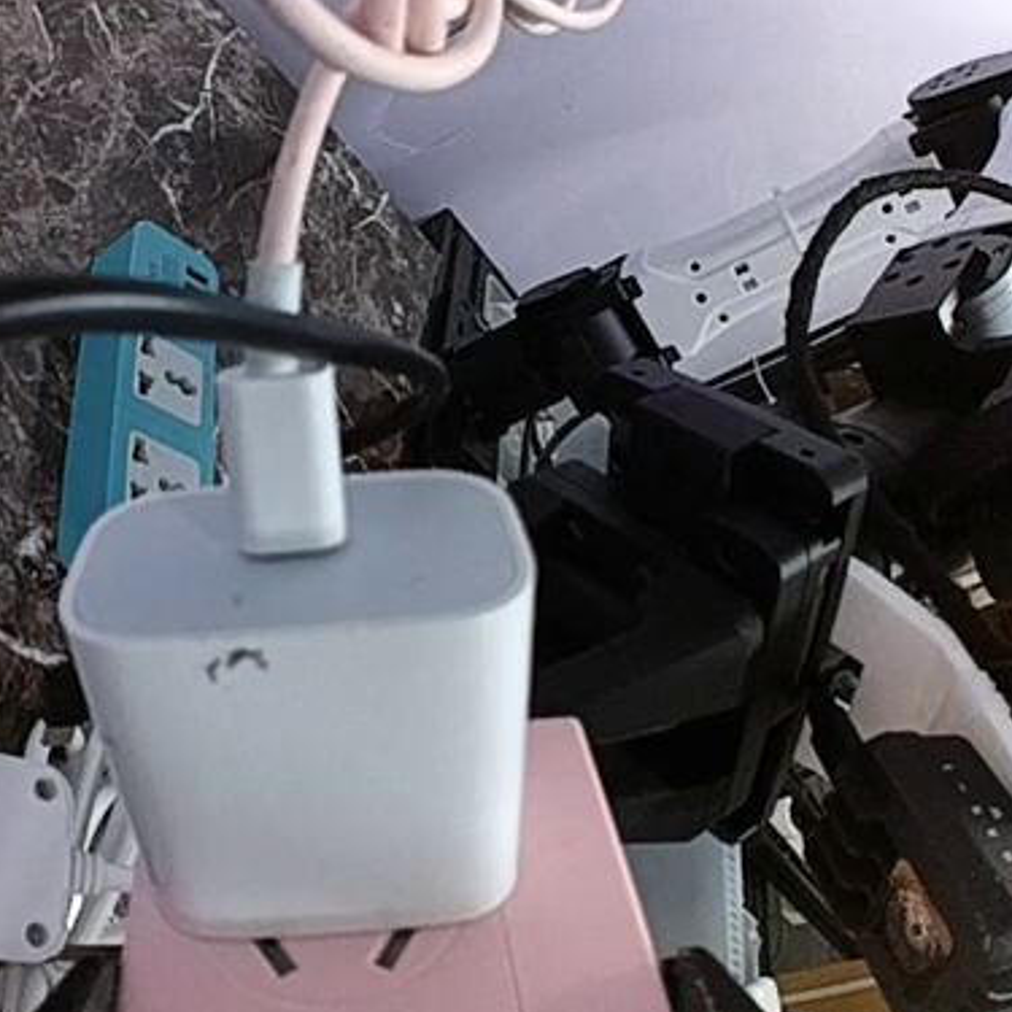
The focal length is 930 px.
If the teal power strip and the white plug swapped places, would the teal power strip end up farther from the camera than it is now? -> No.
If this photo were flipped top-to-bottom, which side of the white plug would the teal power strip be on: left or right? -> Left.
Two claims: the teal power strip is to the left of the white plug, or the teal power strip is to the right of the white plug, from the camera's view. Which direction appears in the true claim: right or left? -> Left.
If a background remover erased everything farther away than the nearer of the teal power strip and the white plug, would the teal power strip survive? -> No.
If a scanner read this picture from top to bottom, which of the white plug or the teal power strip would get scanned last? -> The white plug.
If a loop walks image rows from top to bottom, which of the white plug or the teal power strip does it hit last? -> The white plug.
